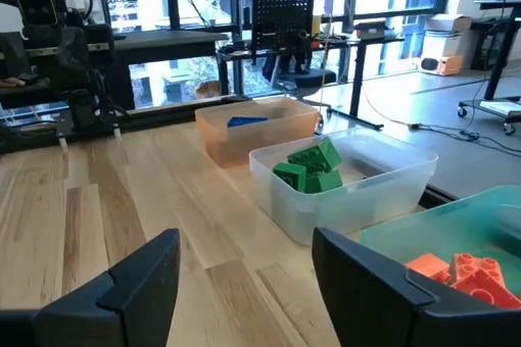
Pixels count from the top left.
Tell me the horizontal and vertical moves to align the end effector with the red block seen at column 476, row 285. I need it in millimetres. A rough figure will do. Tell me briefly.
I'd say 188 mm to the right and 105 mm down.

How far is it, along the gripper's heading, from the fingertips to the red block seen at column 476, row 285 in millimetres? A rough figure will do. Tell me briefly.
Something like 113 mm.

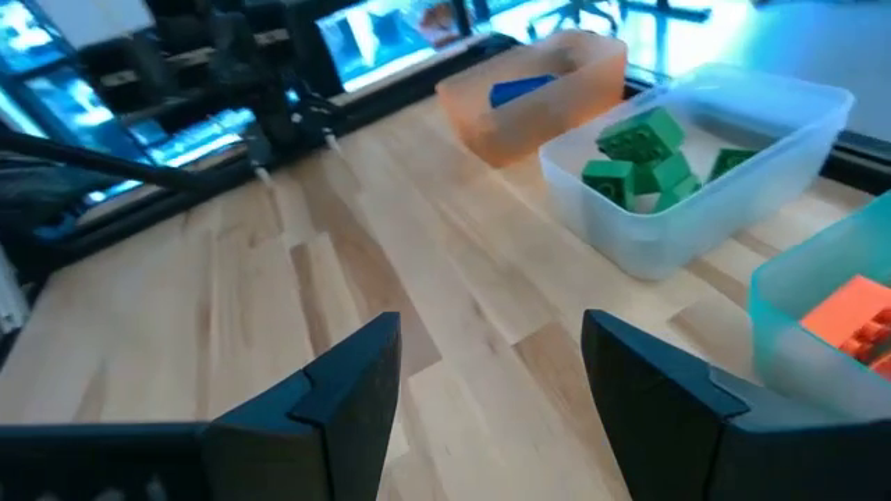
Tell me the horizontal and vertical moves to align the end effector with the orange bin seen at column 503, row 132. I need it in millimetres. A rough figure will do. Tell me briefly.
I'd say 40 mm to the right and 8 mm up.

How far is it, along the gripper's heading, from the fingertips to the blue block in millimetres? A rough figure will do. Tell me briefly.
Something like 424 mm.

